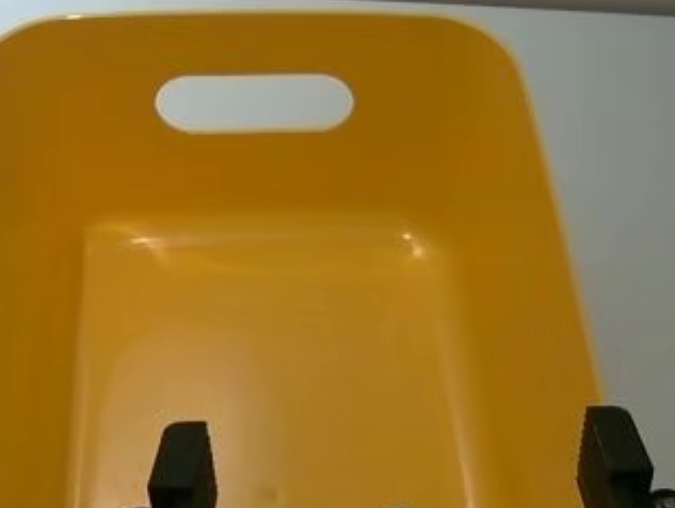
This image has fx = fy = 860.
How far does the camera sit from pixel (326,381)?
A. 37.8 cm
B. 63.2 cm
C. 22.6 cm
A
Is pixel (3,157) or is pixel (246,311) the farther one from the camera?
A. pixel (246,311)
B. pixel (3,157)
A
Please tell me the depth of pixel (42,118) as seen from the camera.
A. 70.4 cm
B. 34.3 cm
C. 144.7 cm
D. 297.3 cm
B
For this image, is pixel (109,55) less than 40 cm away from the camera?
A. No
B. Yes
B
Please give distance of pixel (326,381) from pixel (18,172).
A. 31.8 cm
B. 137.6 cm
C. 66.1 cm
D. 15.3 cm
D
